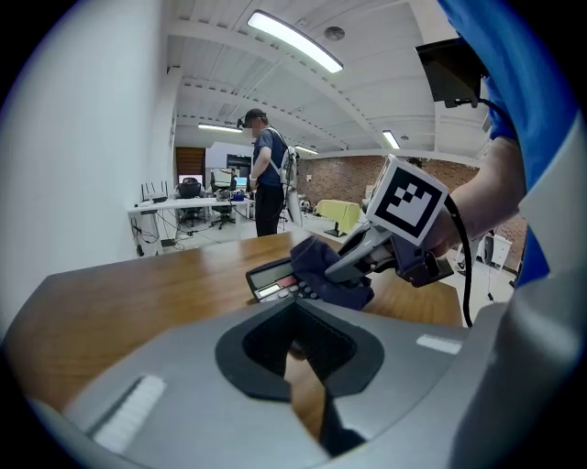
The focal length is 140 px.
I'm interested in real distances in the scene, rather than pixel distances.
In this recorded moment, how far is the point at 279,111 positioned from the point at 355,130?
2266 mm

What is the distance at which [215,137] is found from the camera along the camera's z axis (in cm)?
390.4

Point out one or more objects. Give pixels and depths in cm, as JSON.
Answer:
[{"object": "calculator", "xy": [271, 274], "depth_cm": 23.0}, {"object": "cloth", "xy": [315, 267], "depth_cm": 20.9}]

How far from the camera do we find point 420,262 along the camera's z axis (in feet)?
0.38

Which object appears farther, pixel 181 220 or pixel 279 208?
pixel 181 220

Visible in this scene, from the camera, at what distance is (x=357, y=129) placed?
3262mm

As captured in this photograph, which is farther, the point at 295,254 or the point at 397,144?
the point at 397,144

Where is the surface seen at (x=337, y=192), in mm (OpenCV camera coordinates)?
(1748, -1543, 5104)

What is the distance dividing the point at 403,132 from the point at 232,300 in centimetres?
484.1

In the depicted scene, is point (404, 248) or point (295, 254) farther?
point (295, 254)

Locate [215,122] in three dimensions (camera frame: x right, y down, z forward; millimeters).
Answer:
(-2299, -3266, 3106)

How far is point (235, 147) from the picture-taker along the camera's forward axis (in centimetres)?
475.7

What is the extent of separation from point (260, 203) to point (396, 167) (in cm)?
113.2

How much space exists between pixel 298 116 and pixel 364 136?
2.16m

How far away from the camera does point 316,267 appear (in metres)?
0.21

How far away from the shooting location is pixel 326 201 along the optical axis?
2806 millimetres

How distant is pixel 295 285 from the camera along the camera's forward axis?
0.22m

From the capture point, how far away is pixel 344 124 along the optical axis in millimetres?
3105
